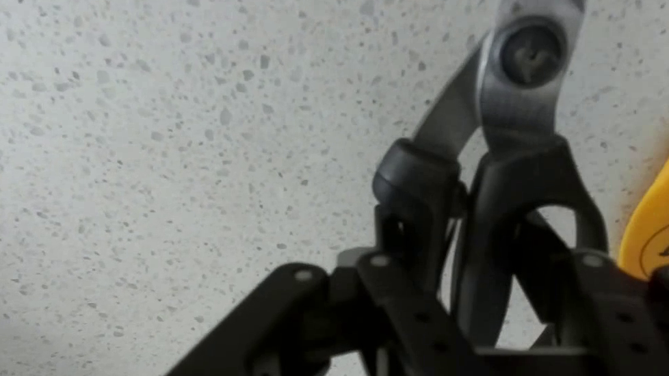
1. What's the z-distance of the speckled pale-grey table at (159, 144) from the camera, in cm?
21
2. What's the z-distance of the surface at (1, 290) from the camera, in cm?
25
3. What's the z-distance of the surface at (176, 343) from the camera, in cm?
26
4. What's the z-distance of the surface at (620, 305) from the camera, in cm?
10
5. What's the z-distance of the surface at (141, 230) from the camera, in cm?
23
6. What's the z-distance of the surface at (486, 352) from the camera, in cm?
10
